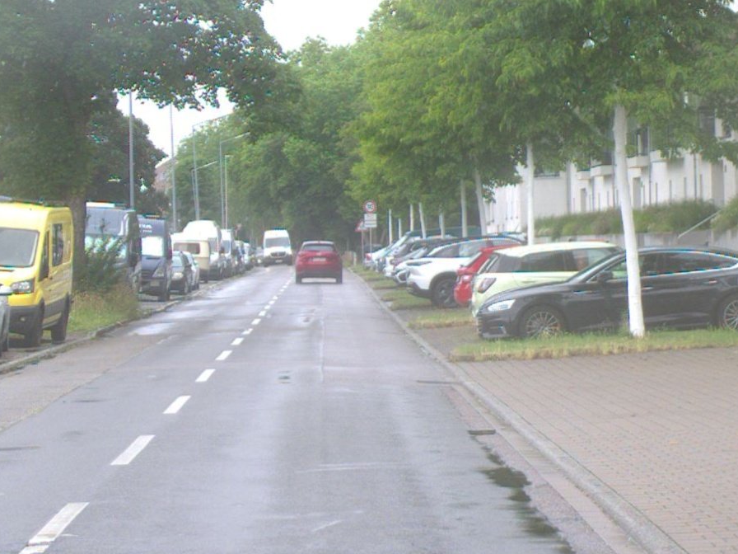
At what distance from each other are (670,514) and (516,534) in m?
1.07

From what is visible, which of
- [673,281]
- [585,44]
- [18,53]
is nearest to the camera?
[585,44]

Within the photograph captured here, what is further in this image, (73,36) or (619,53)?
(73,36)

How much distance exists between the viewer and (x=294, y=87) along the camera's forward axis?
67.4 metres

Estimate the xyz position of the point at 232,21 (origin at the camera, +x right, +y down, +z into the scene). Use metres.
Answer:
(-3.27, -6.10, 67.81)

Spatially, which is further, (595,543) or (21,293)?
(21,293)

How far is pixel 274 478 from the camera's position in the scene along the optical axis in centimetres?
1709

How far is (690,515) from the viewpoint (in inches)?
572

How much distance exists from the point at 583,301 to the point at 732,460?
22.3 meters

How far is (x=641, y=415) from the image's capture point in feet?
74.1

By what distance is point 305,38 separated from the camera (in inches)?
2629

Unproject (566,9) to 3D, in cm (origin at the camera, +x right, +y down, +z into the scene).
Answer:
(256, -345, 3664)

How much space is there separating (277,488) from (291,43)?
159 ft

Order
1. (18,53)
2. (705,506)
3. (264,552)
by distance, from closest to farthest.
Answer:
(264,552) → (705,506) → (18,53)

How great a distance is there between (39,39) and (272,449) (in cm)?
4272

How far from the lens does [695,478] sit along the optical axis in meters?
16.7

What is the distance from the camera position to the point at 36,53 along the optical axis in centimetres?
6233

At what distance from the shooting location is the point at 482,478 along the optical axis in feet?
58.2

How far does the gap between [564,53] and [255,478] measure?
64.5ft

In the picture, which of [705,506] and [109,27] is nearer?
[705,506]

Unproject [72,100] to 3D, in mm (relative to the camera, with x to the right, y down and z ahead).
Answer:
(-6776, -4013, 64557)

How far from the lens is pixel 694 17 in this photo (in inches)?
1467

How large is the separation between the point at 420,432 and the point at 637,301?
1891 centimetres
